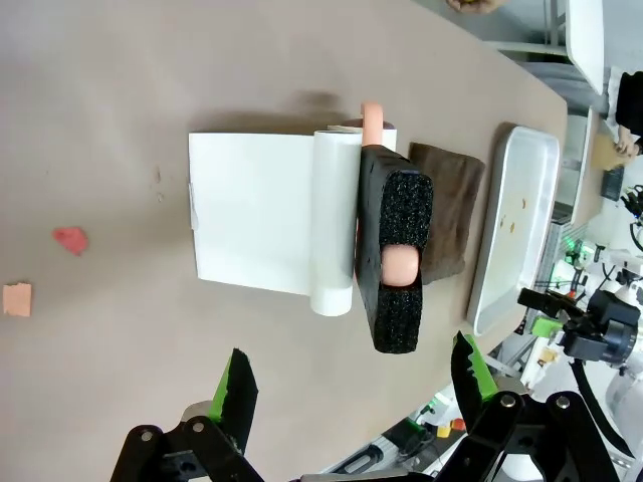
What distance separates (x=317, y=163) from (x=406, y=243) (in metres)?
0.076

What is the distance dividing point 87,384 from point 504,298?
0.747 m

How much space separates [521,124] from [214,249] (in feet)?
1.797

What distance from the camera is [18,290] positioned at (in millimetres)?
166

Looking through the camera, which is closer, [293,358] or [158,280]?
[158,280]

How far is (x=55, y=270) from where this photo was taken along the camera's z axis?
0.593ft

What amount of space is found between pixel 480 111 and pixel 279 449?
0.498 meters

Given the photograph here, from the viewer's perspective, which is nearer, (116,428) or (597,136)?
(116,428)

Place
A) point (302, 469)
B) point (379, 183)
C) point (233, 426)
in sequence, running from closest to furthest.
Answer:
point (233, 426) → point (379, 183) → point (302, 469)

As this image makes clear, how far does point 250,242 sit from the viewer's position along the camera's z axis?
0.228 meters

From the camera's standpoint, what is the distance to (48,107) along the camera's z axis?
148 millimetres

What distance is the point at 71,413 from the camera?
20.9cm

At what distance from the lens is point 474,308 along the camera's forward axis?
57.5 cm

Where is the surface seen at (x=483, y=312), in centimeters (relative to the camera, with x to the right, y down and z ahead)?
(30.0, 10.2, 65.5)

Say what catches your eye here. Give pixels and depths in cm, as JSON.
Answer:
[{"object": "white stand", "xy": [256, 221], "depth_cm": 22.1}, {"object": "black handle", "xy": [406, 206], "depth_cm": 13.4}]

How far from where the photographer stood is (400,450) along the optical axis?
2.716 ft

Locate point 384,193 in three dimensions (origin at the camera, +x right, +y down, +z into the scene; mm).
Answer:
(21, -25, 133)

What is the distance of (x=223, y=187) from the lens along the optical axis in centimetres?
21.9
